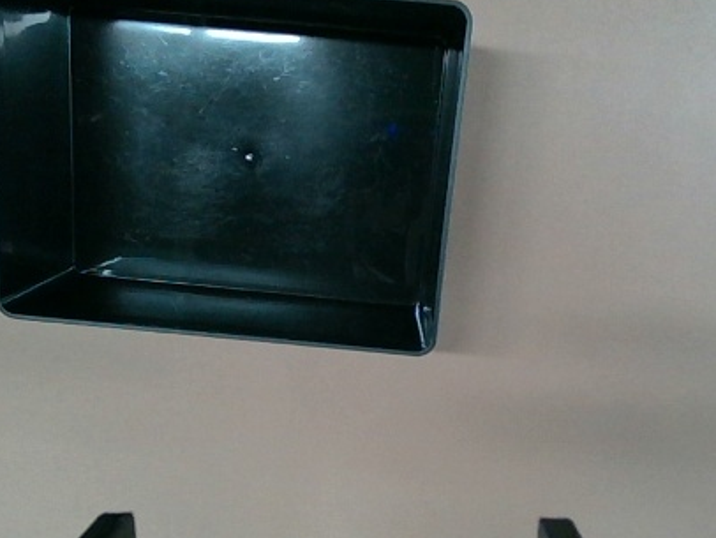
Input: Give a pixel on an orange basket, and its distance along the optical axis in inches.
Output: Not in this picture
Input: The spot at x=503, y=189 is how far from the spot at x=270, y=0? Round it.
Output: Around 9 in
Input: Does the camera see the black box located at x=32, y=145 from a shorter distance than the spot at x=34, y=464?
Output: Yes
